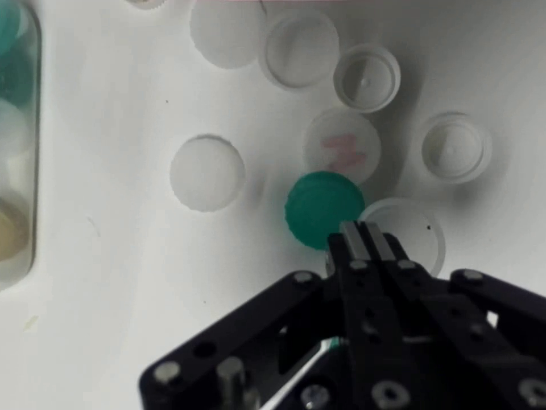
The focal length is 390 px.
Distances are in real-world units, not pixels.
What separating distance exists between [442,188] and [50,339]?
0.250 meters

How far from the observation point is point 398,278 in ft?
0.388

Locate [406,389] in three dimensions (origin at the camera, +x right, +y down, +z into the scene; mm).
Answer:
(24, 33, 70)

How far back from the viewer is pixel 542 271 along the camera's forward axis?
190mm

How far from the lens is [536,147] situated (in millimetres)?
184

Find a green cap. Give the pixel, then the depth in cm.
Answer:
[318,205], 19.1 cm

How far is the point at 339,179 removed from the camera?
19.0 cm

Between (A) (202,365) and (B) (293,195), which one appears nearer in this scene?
(A) (202,365)

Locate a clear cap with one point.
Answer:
(411, 228)

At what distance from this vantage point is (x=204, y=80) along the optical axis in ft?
0.697

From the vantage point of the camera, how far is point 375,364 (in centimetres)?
7.7

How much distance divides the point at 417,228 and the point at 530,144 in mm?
67

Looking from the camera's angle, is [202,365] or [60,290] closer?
[202,365]

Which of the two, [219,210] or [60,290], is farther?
[60,290]

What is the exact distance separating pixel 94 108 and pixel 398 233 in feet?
0.602

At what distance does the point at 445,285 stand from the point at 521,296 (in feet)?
0.066

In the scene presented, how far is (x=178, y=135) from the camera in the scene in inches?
8.60

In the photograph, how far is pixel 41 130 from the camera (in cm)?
23.5

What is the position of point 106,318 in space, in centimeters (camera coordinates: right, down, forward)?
(-10.1, 6.9, 24.0)
